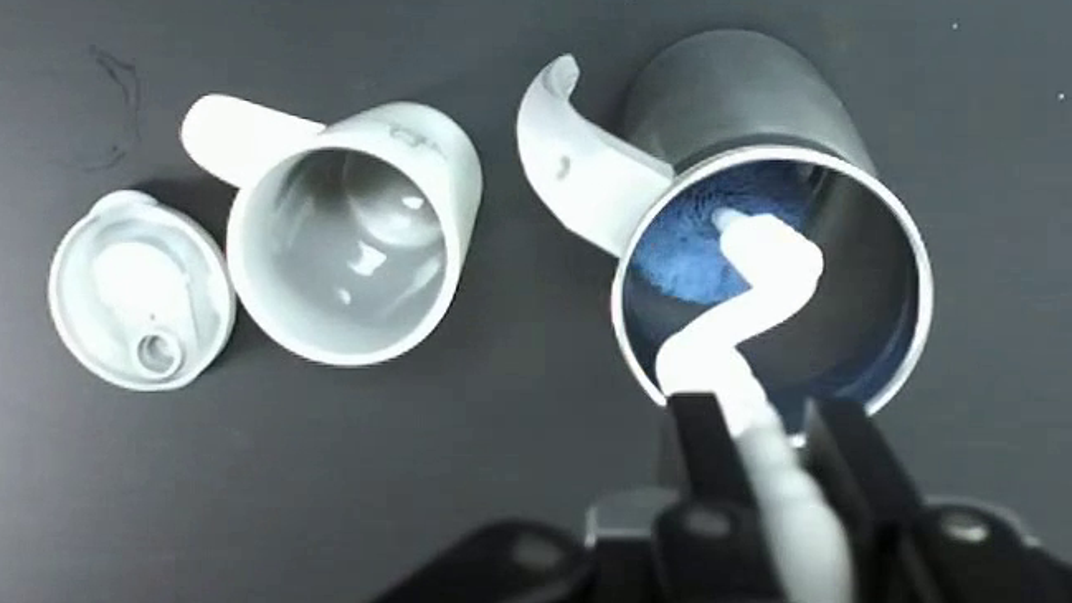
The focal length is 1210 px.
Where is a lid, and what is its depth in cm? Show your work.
Position in the image: (137, 280)
Edge pixels: (65, 236), (216, 354)
Size in the image = √((216 - 65)² + (354 - 236)²) = 192 px
Real size ≈ 8.8 cm
Distance = focal length · real size / size in the image = 1210 · 8.8 / 192 = 55.5 cm
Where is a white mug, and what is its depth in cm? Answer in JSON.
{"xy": [357, 189], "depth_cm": 55.1}
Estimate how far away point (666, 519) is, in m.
0.131
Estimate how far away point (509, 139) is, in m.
0.549
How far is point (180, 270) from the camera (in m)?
0.568
